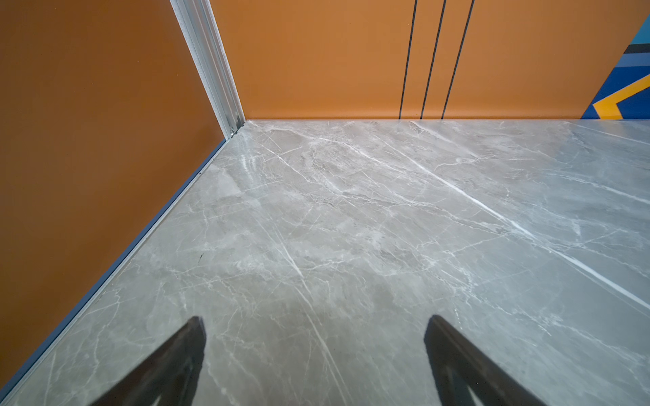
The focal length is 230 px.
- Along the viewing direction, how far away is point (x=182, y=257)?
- Approximately 23.8 centimetres.
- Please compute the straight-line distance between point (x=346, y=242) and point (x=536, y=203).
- I'd say 20.4 centimetres.
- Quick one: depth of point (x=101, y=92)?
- Looks like 26.3 centimetres.
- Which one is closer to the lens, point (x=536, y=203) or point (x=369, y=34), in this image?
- Point (x=536, y=203) is closer.
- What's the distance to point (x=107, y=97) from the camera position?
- Depth: 27.0 centimetres.
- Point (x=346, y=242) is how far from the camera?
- Its depth is about 23.0 centimetres.
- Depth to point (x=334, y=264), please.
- 21.5 centimetres, roughly.
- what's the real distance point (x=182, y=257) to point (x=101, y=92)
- I get 20.6 centimetres.
